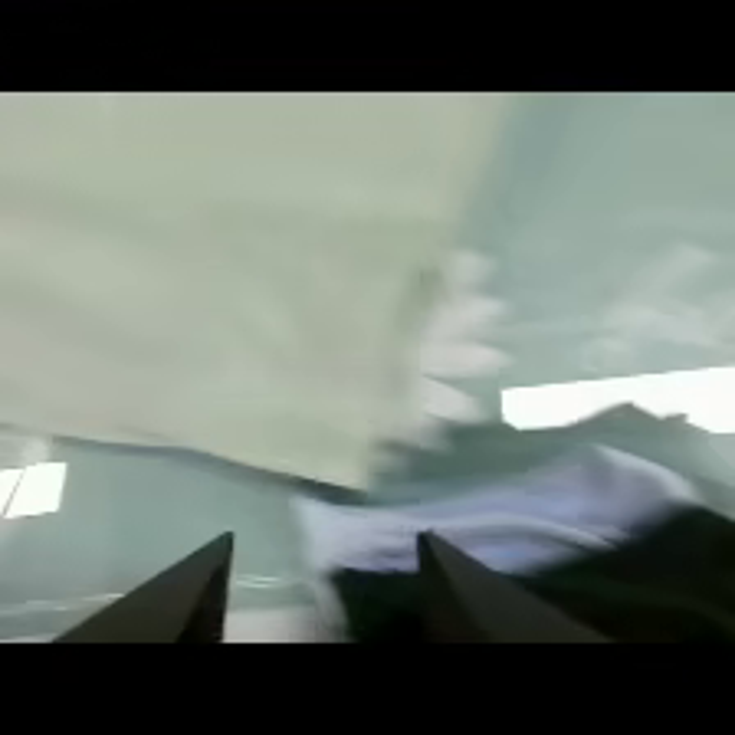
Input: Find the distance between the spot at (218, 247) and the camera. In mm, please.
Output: 274 millimeters
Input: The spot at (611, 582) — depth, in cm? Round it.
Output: 33 centimeters
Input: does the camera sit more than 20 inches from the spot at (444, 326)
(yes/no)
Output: no
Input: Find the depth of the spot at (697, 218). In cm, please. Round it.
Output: 26 centimeters
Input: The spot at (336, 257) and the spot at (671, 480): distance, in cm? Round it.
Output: 17 centimeters
